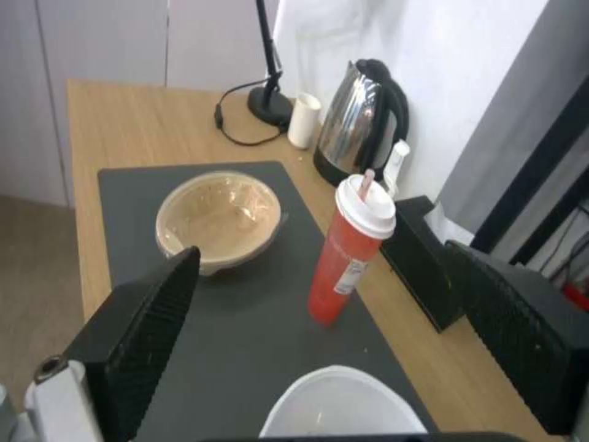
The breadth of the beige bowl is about 0.215 metres.
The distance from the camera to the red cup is 0.414 metres.
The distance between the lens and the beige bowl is 0.531 metres.
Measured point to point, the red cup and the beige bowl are 0.245 metres apart.
